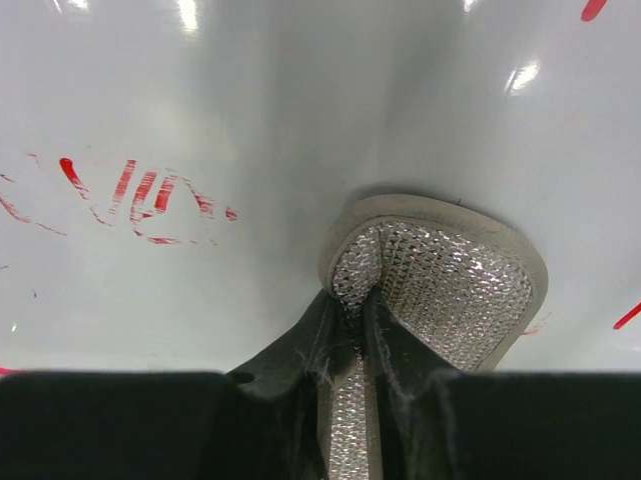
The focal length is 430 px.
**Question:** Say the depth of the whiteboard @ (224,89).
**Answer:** Estimated at 11.3 cm.

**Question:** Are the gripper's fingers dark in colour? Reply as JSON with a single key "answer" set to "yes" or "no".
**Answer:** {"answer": "yes"}

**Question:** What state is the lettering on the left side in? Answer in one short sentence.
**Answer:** It is partly wiped away.

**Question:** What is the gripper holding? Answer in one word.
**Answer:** Cloth

